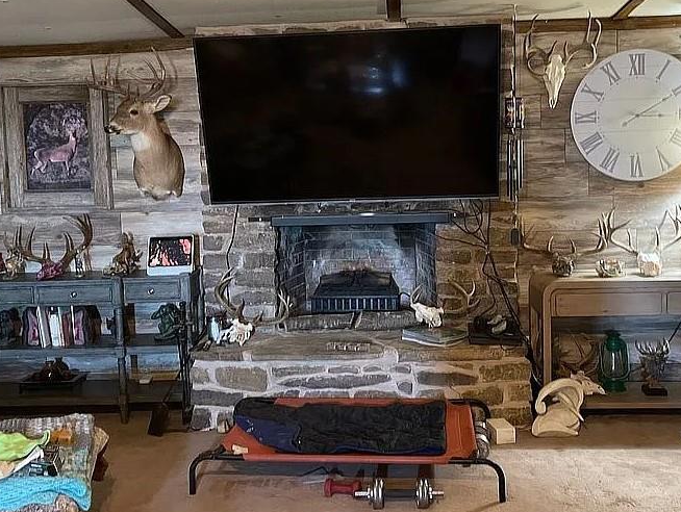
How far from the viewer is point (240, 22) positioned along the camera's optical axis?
13.9 feet

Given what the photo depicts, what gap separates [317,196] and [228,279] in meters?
0.82

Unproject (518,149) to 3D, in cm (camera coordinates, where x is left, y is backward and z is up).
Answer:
(-112, -442, 67)

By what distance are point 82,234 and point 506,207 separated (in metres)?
2.82

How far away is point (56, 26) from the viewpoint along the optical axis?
4.12m

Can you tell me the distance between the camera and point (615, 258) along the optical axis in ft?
14.9

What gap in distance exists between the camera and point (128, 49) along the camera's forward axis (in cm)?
460

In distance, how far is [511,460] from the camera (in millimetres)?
3709

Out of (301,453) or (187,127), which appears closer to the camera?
(301,453)

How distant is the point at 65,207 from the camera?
4.79 m

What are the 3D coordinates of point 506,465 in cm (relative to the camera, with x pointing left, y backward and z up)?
(-84, -365, -106)

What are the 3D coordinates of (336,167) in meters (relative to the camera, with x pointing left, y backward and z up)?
(0.02, -4.25, 0.54)

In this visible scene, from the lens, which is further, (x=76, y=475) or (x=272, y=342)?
(x=272, y=342)

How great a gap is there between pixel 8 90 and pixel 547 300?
3.72 meters

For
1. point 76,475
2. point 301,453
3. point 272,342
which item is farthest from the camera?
point 272,342

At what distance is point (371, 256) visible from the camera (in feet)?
16.2

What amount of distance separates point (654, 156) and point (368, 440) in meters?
2.56

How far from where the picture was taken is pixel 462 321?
4480 mm

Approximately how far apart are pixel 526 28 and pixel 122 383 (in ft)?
11.0

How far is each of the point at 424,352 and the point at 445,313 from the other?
0.51m

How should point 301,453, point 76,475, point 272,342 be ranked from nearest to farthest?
point 76,475, point 301,453, point 272,342

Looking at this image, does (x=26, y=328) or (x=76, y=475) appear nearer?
(x=76, y=475)

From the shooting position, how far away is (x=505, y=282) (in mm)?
4528
